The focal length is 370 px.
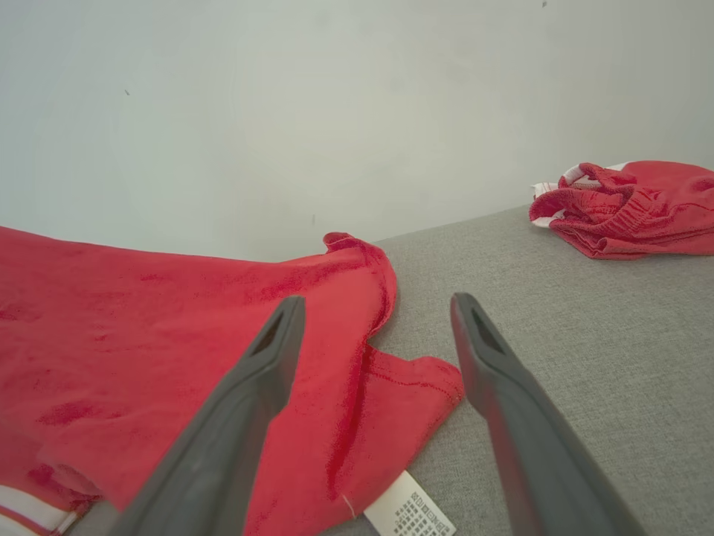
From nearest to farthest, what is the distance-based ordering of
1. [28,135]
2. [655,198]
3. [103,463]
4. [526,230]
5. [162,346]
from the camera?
[103,463] → [655,198] → [162,346] → [526,230] → [28,135]

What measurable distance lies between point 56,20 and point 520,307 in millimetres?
676

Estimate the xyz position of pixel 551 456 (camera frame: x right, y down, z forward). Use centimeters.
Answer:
(3.3, 3.2, 5.7)

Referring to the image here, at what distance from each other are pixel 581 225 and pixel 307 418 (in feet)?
0.834

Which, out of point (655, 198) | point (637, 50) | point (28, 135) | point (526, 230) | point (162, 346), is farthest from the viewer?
point (28, 135)

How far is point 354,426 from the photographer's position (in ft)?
0.646

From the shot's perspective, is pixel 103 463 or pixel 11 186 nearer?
pixel 103 463

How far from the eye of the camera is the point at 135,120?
0.562 m

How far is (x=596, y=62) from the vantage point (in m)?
0.483

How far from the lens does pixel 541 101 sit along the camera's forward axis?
510mm

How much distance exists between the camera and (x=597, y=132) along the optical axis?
51.9cm

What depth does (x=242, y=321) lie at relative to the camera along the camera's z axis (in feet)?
1.058

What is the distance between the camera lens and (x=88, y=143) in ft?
1.897

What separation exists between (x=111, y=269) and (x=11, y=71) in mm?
425

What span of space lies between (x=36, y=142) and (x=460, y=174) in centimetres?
63.4

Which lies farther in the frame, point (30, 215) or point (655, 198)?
point (30, 215)

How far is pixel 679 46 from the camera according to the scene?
461 millimetres

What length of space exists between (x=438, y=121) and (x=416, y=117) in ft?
0.107

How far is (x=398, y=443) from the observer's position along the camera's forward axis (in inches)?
6.95

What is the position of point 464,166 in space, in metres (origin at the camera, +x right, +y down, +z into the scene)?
(0.164, -0.154, 0.554)

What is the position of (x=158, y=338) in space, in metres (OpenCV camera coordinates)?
(-0.160, 0.058, 0.308)

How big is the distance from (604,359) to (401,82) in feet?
1.491

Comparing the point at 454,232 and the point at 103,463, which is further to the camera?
the point at 454,232
